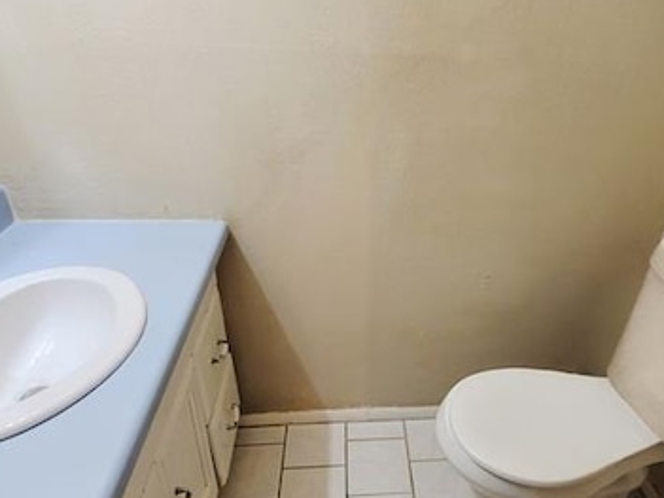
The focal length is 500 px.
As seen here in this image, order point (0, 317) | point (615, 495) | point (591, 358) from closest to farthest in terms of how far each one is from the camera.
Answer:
1. point (0, 317)
2. point (615, 495)
3. point (591, 358)

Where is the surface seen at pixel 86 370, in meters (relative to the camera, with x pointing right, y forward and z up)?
(-0.39, 0.86, -0.20)

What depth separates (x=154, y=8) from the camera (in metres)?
1.14

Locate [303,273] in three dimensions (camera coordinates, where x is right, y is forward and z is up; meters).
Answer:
(-0.07, 1.46, -0.07)

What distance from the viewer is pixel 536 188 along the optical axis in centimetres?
130

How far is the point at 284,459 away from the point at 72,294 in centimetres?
86

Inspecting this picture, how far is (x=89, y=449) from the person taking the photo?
74 cm

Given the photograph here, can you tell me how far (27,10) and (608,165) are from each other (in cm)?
141

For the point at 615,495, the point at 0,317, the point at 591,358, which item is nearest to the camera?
the point at 0,317

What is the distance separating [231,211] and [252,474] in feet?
2.74

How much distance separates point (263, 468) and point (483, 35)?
1.40 meters

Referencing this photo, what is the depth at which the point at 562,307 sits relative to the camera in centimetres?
148

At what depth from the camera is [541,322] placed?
1508 mm

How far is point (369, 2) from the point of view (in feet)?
3.62

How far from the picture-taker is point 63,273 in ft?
3.77

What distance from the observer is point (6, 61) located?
1.20 m

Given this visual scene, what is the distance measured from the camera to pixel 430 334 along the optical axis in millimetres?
1548

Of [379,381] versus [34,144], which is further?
[379,381]

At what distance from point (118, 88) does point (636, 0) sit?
121cm

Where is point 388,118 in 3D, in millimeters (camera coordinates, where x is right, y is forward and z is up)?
(147, 1227, 322)

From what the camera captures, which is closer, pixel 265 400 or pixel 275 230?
pixel 275 230

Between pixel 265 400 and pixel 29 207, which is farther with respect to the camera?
pixel 265 400

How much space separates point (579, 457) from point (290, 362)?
2.90 feet
